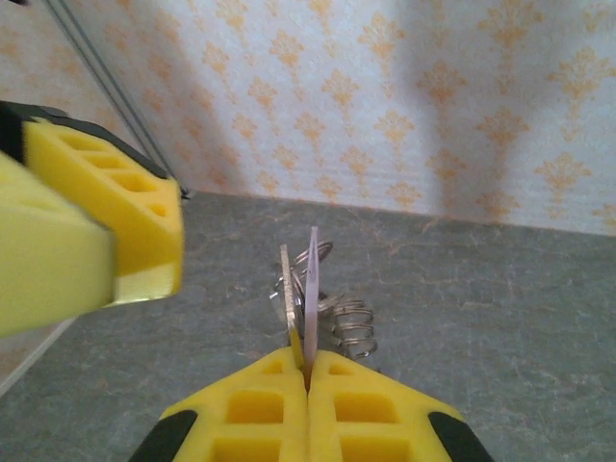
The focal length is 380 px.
Q: i need the depth for the point at <284, 132>
No need to be exact.
A: 65 centimetres
Q: Determine whether the point at <380, 74> or the point at <440, 189> is closer to the camera.
A: the point at <380, 74>
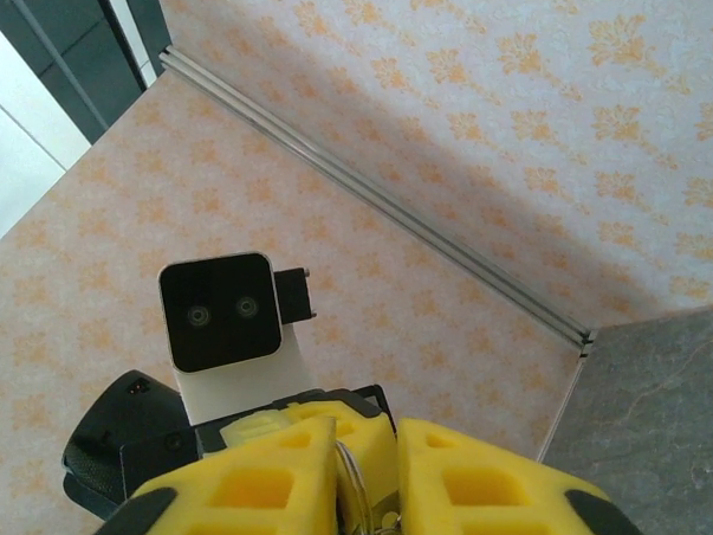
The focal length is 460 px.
Q: i need the depth for the point at <581, 243>
No need to be exact.
A: 66 centimetres
Q: Determine whether the point at <345, 32> or the point at <124, 367> is closer to the camera.
A: the point at <345, 32>
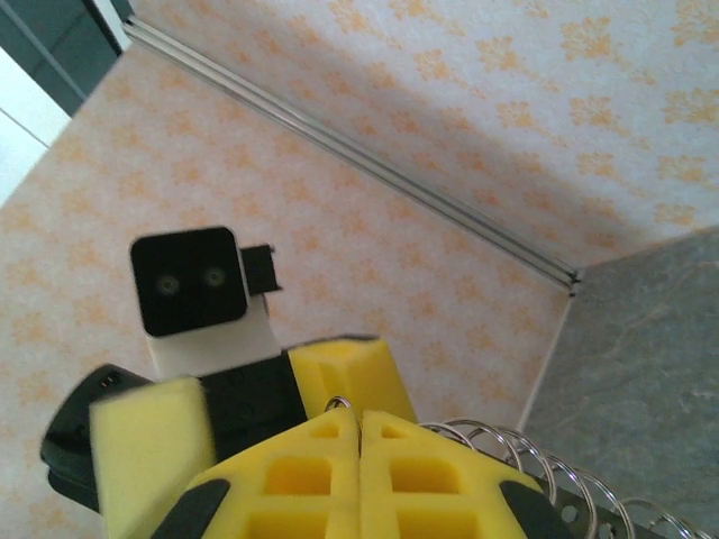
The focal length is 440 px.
Q: i need the depth for the point at <637, 227>
No need to be exact.
A: 63 centimetres
Q: Determine whether the point at <69, 51> or the point at <467, 301> is closer to the camera.
A: the point at <467, 301>
